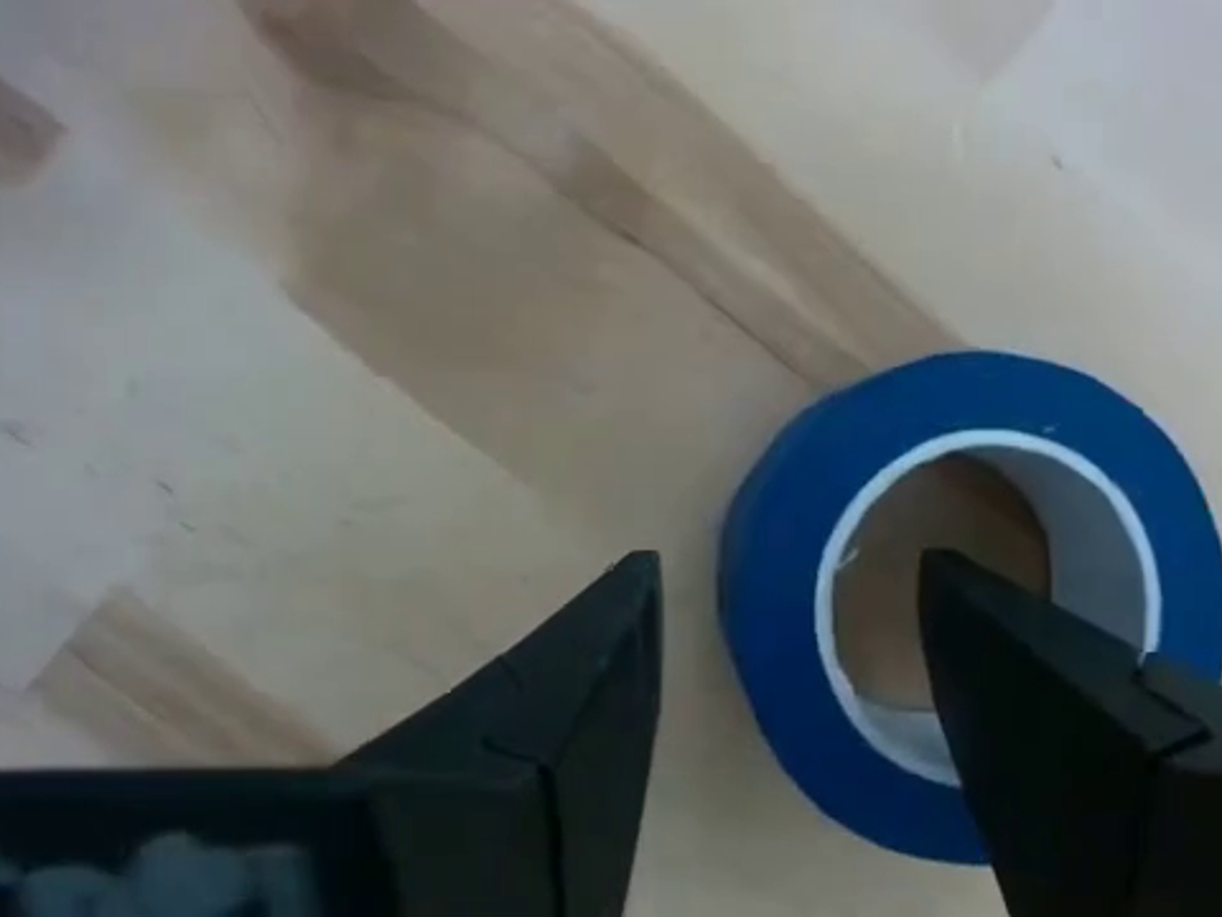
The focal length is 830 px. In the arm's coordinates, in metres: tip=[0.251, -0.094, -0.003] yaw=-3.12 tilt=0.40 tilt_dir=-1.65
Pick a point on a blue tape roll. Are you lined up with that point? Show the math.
Blue tape roll: at (1101, 429)
Spot straight below the gripper: (814, 598)
Gap right in the picture ≈ 0.035 m
Gap up in the picture ≈ 0.022 m
Picture right, in the arm's axes = (cos(yaw), sin(yaw)) = (cos(-3.12), sin(-3.12)) = (-1.000, -0.022)
Picture up, in the arm's axes = (-sin(yaw), cos(yaw)) = (0.022, -1.000)
Move = gap right · picture right + gap up · picture up = 0.035 · (-1.000, -0.022) + 0.022 · (0.022, -1.000) = (-0.035, -0.023) m
Target = tip + move = (0.251, -0.094) + (-0.035, -0.023) = (0.216, -0.117) m
Distance to move = √((-0.035)² + (-0.023)²) = 0.042 m
Lined up (within 0.02 m)? 0.042 ≥ 0.02, so no
